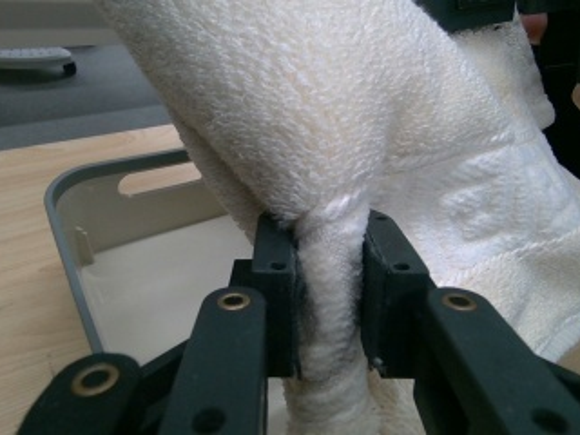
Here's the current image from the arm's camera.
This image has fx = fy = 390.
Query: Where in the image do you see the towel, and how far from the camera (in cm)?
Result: (328, 290), 9 centimeters
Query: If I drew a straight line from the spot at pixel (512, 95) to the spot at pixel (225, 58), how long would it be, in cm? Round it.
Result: Around 13 centimeters.
